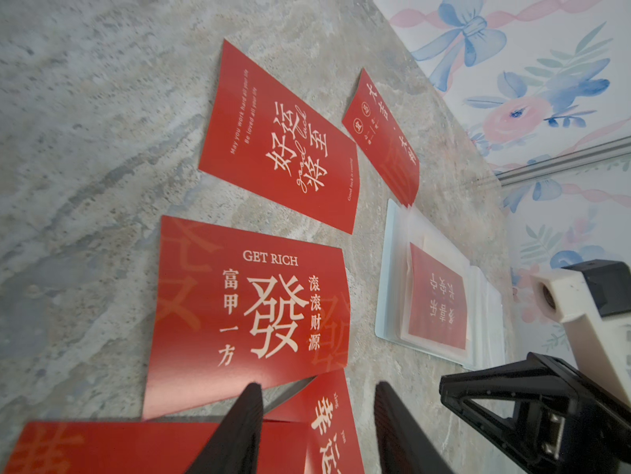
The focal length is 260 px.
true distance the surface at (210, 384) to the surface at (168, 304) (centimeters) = 4.8
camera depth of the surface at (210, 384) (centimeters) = 14.3
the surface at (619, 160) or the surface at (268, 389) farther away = surface at (619, 160)
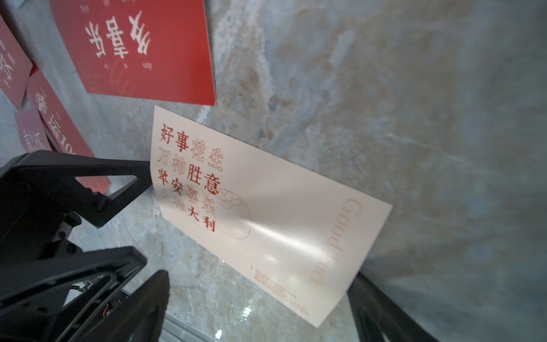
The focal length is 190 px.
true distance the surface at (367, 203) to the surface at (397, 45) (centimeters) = 5.5
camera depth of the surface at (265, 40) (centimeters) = 8.1
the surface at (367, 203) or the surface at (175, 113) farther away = surface at (175, 113)
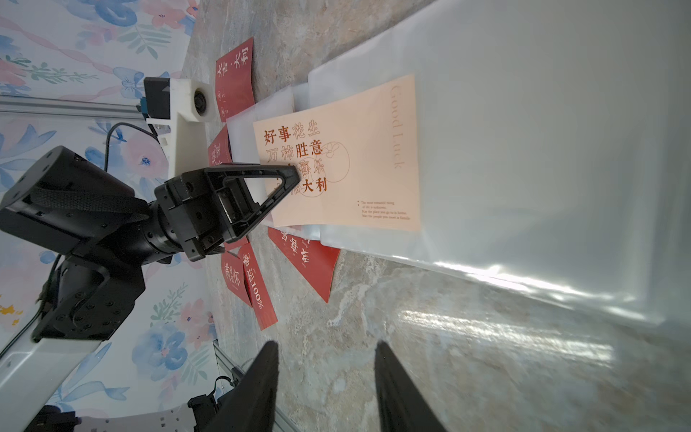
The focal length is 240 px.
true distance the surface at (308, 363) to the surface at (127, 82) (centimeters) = 78.3
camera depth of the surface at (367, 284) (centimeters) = 23.0
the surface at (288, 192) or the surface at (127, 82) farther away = surface at (127, 82)
